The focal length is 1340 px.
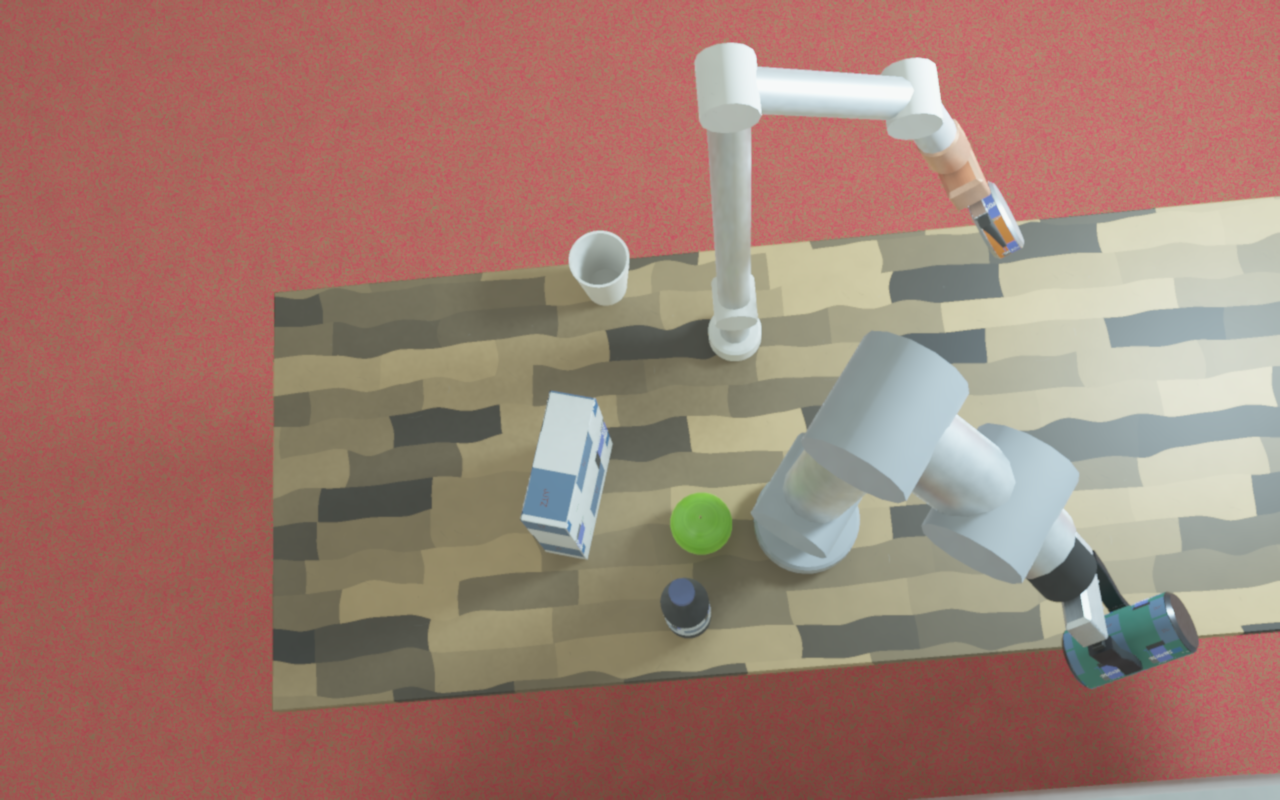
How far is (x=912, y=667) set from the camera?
242.0cm

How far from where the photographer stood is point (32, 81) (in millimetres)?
2892

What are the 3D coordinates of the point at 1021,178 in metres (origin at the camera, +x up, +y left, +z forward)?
(0.440, -0.757, 2.667)

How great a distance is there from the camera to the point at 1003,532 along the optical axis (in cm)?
122.7

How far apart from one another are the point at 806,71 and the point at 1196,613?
37.18 inches

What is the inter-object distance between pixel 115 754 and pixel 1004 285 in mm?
1790

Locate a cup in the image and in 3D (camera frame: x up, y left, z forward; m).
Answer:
(601, 266), at (0.190, 0.055, 1.916)

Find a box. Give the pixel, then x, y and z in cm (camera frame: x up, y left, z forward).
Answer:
(567, 475), at (-9.1, 8.7, 161.4)

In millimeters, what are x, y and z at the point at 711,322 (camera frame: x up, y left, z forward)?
(107, -99, 1859)

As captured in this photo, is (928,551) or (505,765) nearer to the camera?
(928,551)

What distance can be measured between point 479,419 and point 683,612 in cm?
44.7

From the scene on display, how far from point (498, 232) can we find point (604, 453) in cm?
103.5

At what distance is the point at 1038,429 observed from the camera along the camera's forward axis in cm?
181.8

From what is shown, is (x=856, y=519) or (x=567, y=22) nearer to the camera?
(x=856, y=519)

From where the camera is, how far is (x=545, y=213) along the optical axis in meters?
2.720

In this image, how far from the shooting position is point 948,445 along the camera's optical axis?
3.898ft

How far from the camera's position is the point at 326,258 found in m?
2.727

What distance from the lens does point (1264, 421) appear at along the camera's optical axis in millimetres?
1799

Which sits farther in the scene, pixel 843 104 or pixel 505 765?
pixel 505 765
